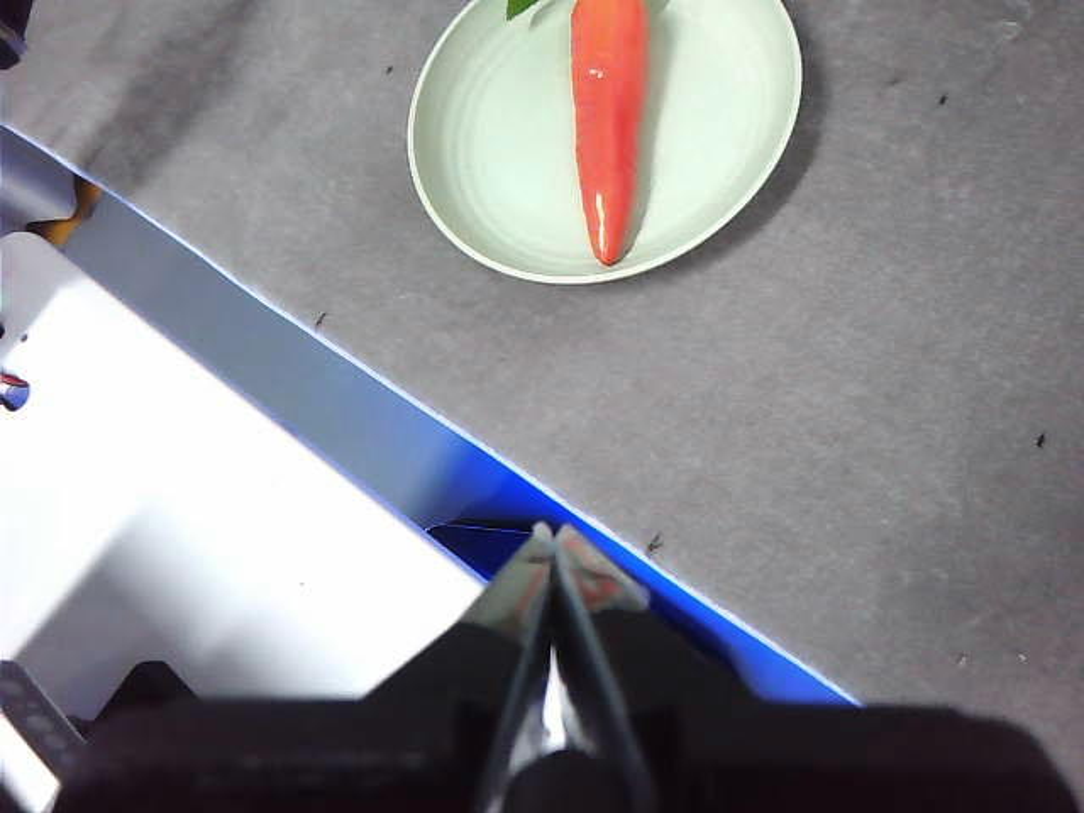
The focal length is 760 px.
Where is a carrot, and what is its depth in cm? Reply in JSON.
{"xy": [610, 119], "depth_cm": 36.3}
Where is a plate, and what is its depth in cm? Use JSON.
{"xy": [493, 161], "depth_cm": 41.3}
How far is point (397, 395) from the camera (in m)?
0.409
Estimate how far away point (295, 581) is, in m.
0.380
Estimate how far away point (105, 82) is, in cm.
51.1
